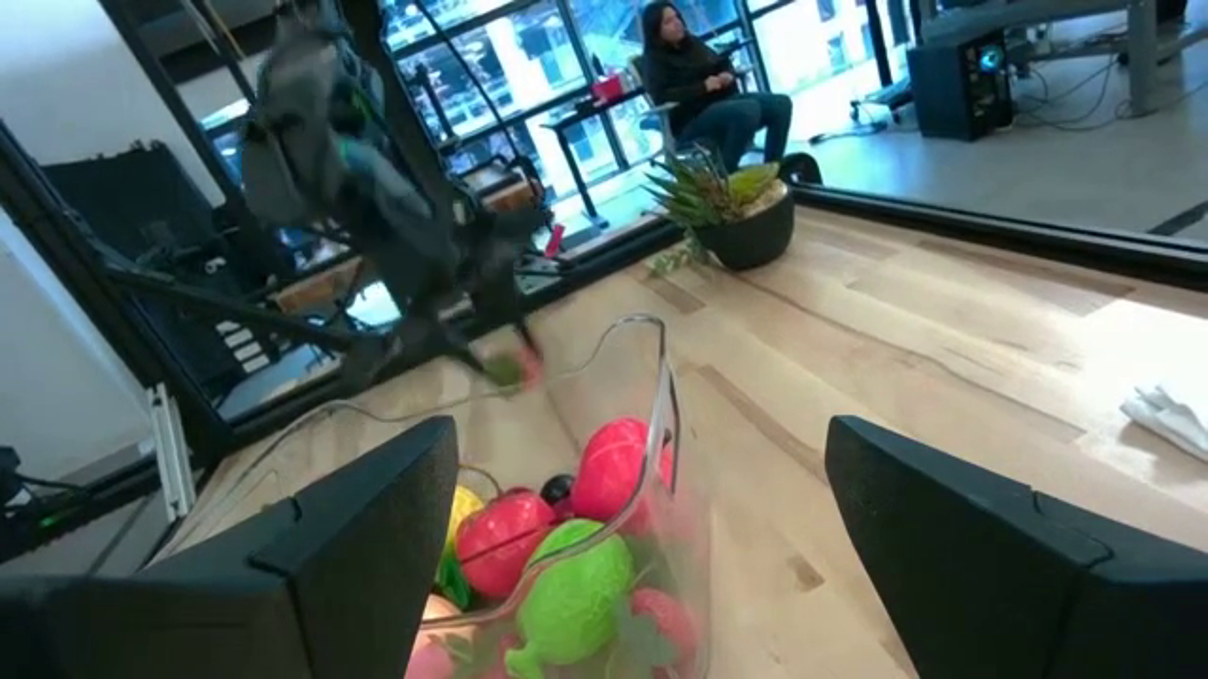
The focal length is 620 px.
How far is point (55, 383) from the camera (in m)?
3.341
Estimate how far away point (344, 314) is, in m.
1.724
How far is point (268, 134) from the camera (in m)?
0.348
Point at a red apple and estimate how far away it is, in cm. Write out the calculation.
Position in the image: (501, 534)
Edges: (472, 583), (528, 491)
Apparent size = √((528 − 472)² + (583 − 491)²) = 108 px
True size ≈ 5.1 cm
Depth = focal length × true size ÷ apparent size = 620 × 5.1 ÷ 108 = 29.3 cm
